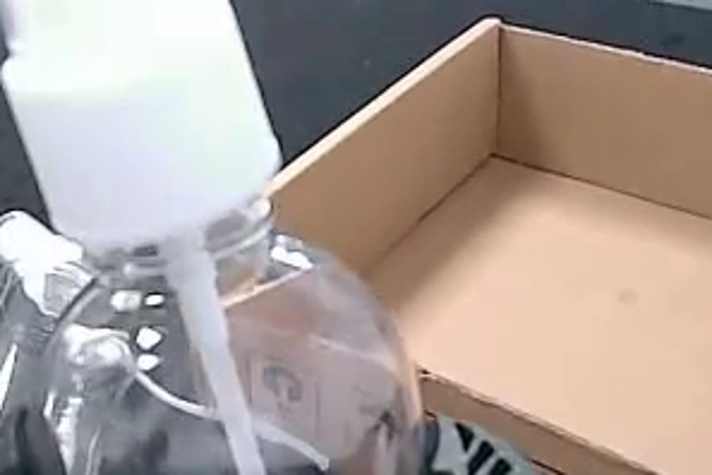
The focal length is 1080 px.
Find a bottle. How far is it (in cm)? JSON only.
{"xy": [231, 397], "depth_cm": 10.8}
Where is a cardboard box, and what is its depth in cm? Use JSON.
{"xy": [677, 277], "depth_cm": 32.9}
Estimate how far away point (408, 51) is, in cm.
46.0
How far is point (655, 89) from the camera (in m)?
0.339
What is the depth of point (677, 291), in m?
0.324
